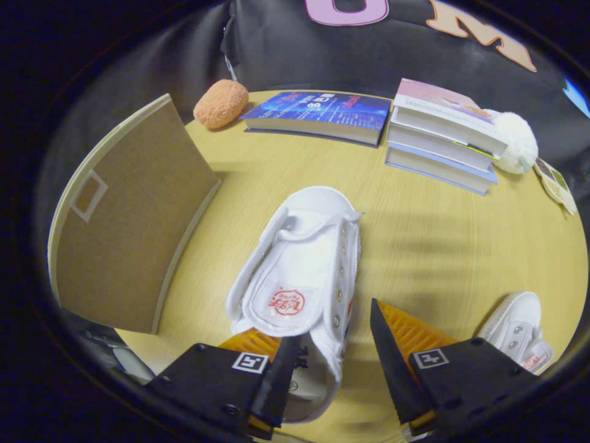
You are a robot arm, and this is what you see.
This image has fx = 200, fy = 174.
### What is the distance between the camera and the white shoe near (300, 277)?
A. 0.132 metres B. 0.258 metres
A.

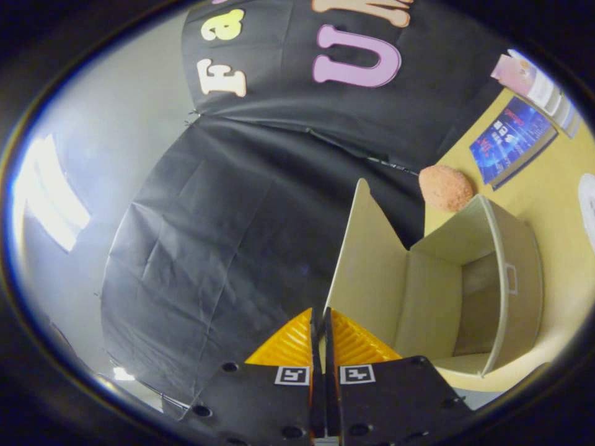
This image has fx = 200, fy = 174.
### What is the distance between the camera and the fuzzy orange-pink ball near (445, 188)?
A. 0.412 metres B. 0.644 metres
A.

